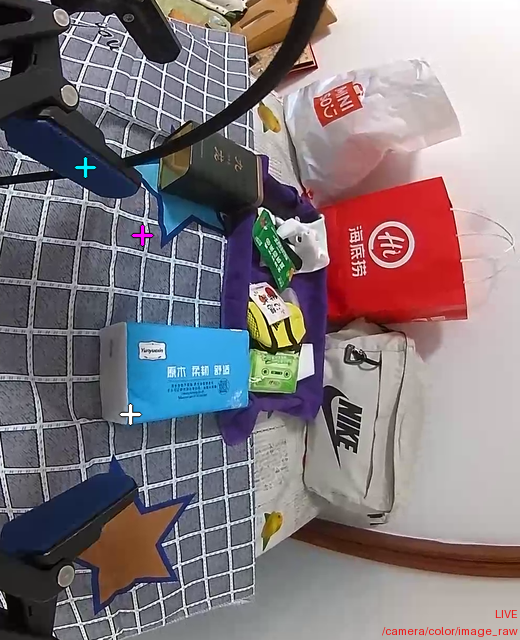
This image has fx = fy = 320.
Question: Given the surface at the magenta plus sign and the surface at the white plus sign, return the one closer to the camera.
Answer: surface at the white plus sign

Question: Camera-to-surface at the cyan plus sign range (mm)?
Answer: 78

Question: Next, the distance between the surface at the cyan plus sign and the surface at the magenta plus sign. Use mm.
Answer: 260

